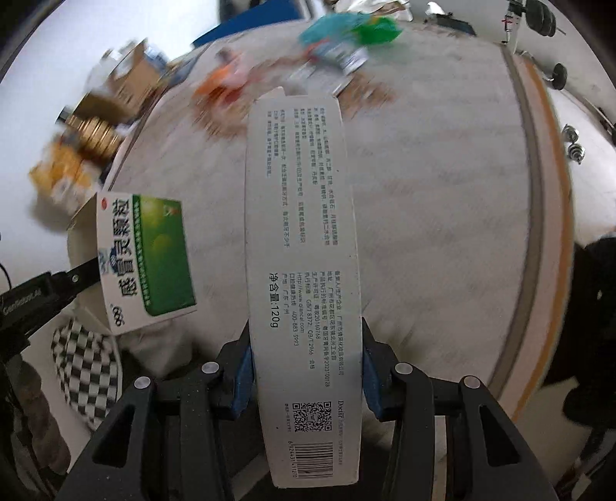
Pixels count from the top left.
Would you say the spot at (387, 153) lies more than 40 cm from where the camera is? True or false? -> false
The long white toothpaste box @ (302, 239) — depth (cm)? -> 10.1
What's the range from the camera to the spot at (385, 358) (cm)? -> 8.7
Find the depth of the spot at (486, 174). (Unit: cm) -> 17.6
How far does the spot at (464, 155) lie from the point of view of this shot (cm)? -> 18.6
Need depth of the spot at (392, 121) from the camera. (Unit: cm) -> 21.5
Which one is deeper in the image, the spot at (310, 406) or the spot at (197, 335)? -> spot at (197, 335)
